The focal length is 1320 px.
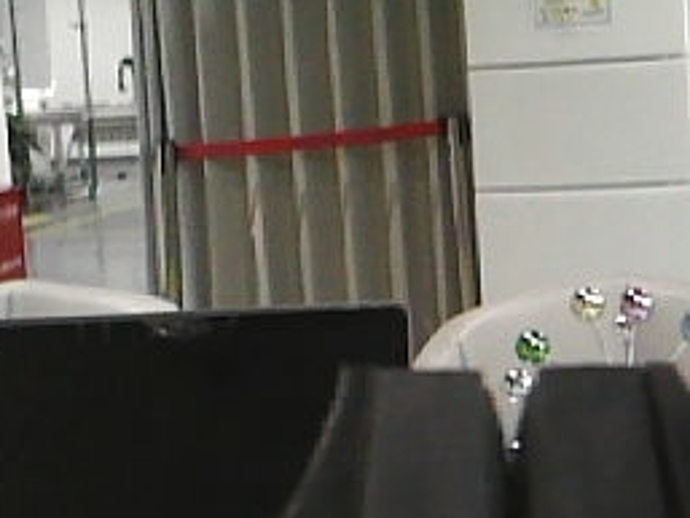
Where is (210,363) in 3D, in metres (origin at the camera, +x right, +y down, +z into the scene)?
(-0.090, 0.070, 0.928)

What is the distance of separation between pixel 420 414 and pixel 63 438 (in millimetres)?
874

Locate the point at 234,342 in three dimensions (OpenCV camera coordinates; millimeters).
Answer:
(-74, 55, 924)

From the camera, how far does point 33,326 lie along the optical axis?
0.957 meters

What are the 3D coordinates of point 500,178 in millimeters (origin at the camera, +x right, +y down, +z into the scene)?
(410, -210, 3479)

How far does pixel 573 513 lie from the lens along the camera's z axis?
98mm

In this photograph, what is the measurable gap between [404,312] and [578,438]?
2.596 feet

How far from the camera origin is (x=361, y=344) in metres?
0.904

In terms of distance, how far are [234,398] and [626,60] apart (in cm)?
259.9

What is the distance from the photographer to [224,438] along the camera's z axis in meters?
0.926

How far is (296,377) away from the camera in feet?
2.999

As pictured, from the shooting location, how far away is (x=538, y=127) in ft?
11.234

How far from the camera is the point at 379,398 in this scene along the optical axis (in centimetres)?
10.9

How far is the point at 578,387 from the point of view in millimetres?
113

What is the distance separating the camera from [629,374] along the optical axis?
11.5 centimetres
